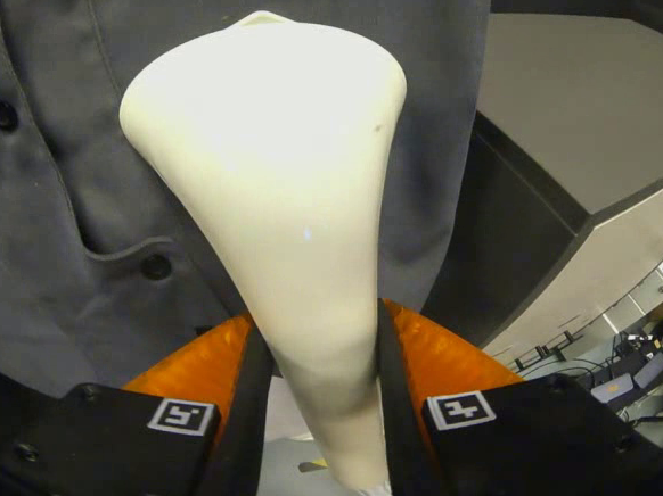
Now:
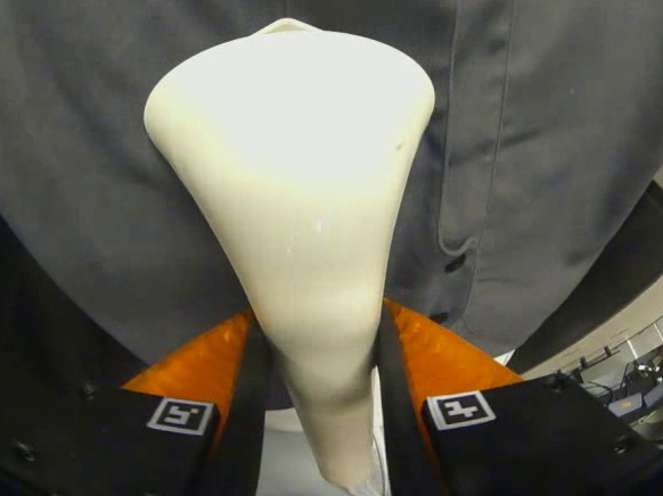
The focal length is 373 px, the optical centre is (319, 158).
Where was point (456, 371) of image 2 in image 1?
on the gripper
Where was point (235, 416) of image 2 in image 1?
on the gripper
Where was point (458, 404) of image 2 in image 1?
on the gripper
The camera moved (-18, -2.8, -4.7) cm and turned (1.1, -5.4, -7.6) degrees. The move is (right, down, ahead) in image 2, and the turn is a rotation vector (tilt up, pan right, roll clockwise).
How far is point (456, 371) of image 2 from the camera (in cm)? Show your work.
Same point in image 1: it moves with the camera, so can't triangulate
Depth ~ 8.5 cm
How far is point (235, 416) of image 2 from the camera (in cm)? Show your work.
Same point in image 1: it moves with the camera, so can't triangulate
Depth ~ 6.7 cm
